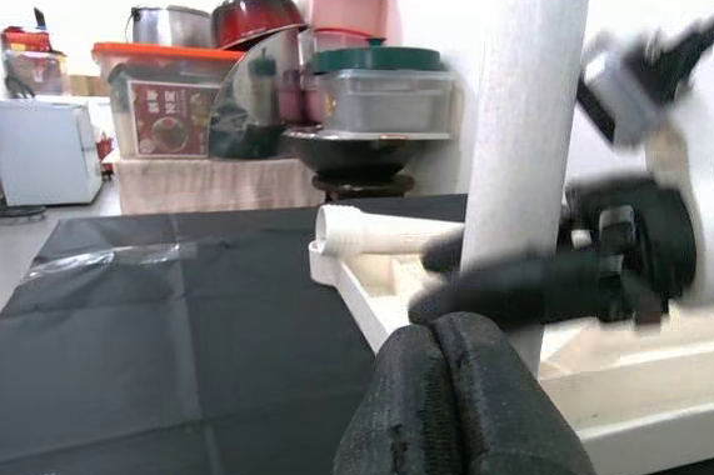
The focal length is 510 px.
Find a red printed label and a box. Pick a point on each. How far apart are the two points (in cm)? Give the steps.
Red printed label: at (170, 113), depth ≈ 114.9 cm
Box: at (165, 88), depth ≈ 113.1 cm
Offset across the image ≈ 5.0 cm
Depth offset = 114.9 − 113.1 = 1.8 cm
Total distance = √(offset across the image² + depth offset²) = √(5.0² + 1.8²) = 5.3 cm
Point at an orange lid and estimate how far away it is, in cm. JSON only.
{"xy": [143, 50], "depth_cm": 110.0}
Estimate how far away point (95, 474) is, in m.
0.26
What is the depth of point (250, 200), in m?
1.25
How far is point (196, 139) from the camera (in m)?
1.19
